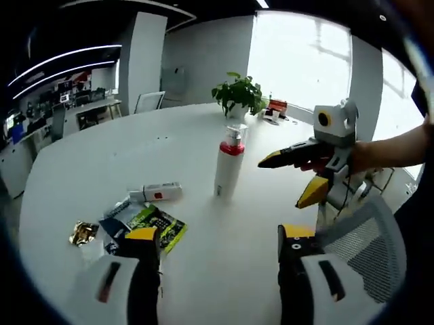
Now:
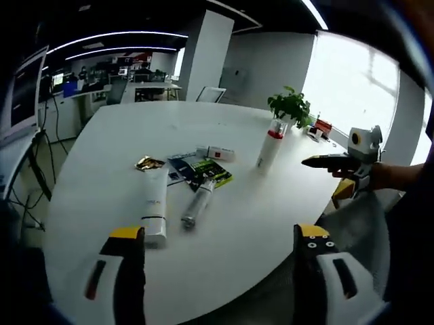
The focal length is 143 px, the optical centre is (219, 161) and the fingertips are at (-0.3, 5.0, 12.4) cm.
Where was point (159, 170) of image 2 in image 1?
[93, 244]
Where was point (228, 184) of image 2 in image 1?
[183, 238]
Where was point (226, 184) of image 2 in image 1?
[179, 241]
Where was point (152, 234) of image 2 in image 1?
out of view
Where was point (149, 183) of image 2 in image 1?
[85, 267]
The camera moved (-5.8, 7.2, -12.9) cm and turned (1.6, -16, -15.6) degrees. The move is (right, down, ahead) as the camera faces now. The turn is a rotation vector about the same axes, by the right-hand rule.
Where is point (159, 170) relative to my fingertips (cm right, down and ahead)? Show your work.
Match in image 1: (93, 244)
Lens distortion: too large to triangulate
Depth by eye ≈ 32.7 cm
Right of the camera ≈ -14.8 cm
Down from the camera ≈ 2.2 cm
From the fingertips = (right, down, depth) − fingertips = (-14.8, 2.2, 32.7) − (-0.3, 5.0, 12.4) = (-14.5, -2.8, 20.3) cm
Would the fingertips close on that exact spot? no
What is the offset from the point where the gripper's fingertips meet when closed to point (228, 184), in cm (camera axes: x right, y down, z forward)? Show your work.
Match in image 1: (183, 238)
Lens distortion: too large to triangulate
Depth by eye ≈ 35.3 cm
Right of the camera = (x − centre x) × depth / focal length = (228 − 219) × 35.3 / 143 = 2.2 cm
Down from the camera = (y − centre y) × depth / focal length = (184 − 161) × 35.3 / 143 = 5.7 cm
From the fingertips = (right, down, depth) − fingertips = (2.2, 5.7, 35.3) − (-0.3, 5.0, 12.4) = (2.5, 0.7, 22.9) cm
Would the fingertips close on that exact spot? no
